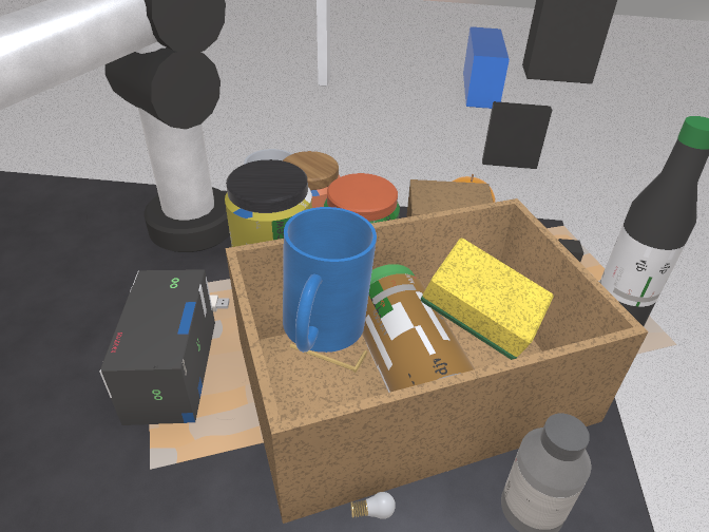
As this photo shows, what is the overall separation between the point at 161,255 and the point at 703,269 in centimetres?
198.9

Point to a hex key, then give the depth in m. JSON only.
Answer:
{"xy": [336, 361], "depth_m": 0.552}

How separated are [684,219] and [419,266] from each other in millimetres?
253

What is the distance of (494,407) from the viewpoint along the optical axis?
430 mm

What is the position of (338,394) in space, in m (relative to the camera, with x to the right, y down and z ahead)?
(-0.015, 0.120, 0.527)

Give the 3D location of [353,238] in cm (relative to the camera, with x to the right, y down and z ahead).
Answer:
(0.0, -2.4, 48.2)

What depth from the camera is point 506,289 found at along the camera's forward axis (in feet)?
1.59

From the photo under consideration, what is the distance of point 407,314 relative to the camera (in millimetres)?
486

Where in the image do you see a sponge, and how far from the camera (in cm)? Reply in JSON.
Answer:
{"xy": [487, 299], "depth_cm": 47.3}

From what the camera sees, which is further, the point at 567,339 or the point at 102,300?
the point at 102,300

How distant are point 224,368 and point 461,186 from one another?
0.33 m

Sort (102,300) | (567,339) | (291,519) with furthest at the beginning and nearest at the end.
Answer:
(102,300) > (567,339) > (291,519)

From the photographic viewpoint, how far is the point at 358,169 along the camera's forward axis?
2.47 metres

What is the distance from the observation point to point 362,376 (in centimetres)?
54.3

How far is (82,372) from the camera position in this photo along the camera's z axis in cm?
54.6

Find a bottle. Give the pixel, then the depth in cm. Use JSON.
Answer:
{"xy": [659, 222], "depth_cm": 51.2}

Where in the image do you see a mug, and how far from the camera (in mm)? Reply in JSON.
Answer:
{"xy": [327, 278], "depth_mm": 427}

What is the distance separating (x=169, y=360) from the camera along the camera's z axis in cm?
46.2

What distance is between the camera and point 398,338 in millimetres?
473

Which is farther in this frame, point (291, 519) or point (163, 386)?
point (163, 386)

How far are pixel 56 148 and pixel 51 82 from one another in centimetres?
234.9
